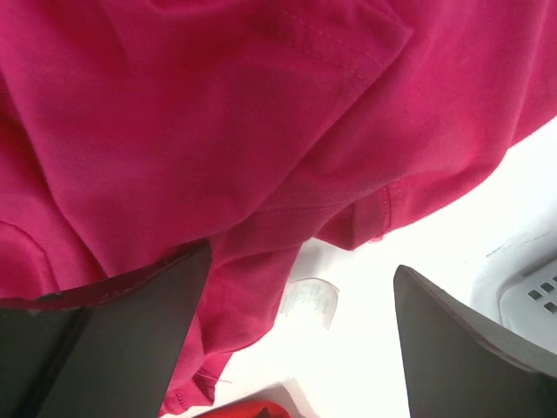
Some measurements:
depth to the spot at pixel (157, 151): 109 millimetres
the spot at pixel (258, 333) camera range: 159 millimetres
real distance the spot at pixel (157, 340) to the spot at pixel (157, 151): 58 millimetres
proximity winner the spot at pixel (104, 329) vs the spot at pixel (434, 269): the spot at pixel (104, 329)
